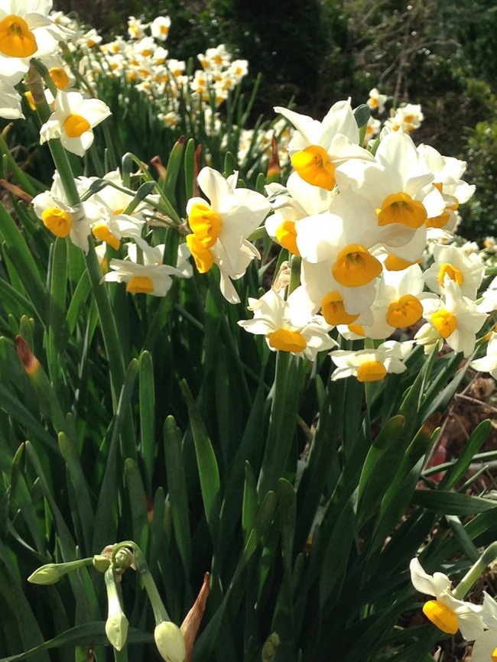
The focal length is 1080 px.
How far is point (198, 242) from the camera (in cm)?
44.6
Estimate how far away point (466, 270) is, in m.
0.507
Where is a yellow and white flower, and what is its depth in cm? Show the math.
Position in the image: (397, 193)
Endpoints: (380, 142), (421, 254)
Span in pixels = sqrt((421 - 380)^2 + (254 - 142)^2) = 119 px
Physical span: about 4.4 cm
Depth = focal length * physical span / span in pixels = 1080 * 4.4 / 119 = 39.9 cm
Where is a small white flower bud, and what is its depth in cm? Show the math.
Position in the image: (117, 629)
Endpoints: (116, 611), (117, 650)
Span in pixels = sqrt((117 - 116)^2 + (650 - 611)^2) = 39 px
Physical span: about 1.5 cm
Depth = focal length * physical span / span in pixels = 1080 * 1.5 / 39 = 41.5 cm
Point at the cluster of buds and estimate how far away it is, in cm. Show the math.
Position in the image: (116, 615)
Endpoints: (47, 563), (194, 637)
Span in pixels = sqrt((194 - 47)^2 + (637 - 563)^2) = 165 px
Physical span: about 6.4 cm
Depth = focal length * physical span / span in pixels = 1080 * 6.4 / 165 = 41.9 cm
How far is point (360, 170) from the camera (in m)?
0.394
